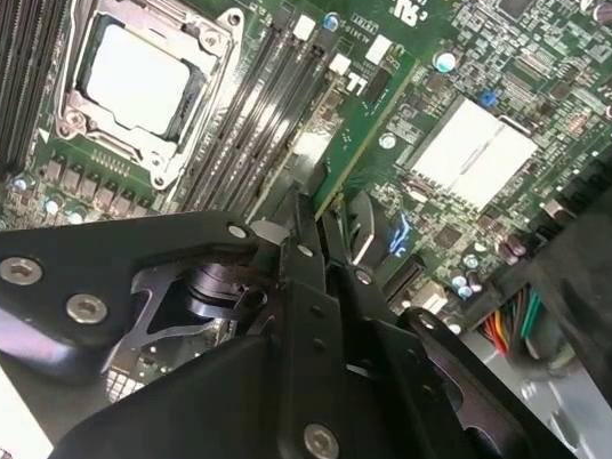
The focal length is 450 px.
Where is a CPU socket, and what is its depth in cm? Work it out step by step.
Pixel: (147, 70)
Edges: (63, 56), (216, 105)
Apparent size = √((216 − 63)² + (105 − 56)²) = 161 px
Physical size ≈ 7.8 cm
Distance from the camera = focal length × physical size / apparent size = 450 × 7.8 / 161 = 21.8 cm
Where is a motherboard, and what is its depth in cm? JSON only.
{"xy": [450, 98], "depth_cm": 21.4}
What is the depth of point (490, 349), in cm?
26.0
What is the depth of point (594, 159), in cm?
22.1
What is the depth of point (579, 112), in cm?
21.1
